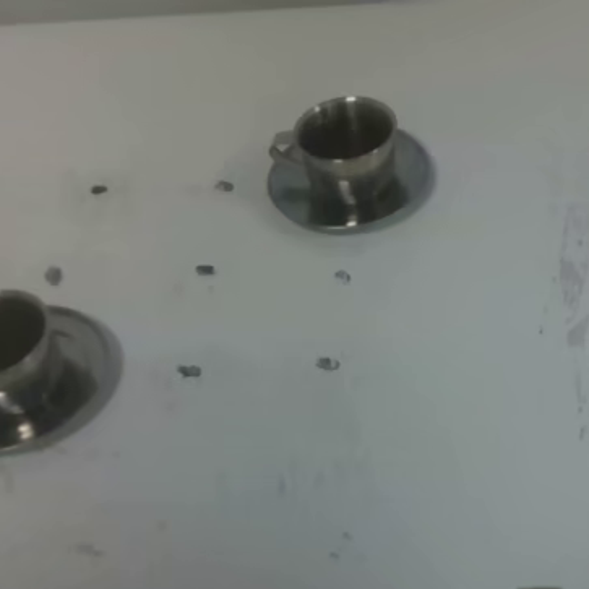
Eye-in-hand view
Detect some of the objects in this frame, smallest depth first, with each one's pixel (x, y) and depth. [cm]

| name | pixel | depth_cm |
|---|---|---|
| metal cup | [344, 146] | 56.2 |
| metal saucer | [288, 185] | 56.7 |

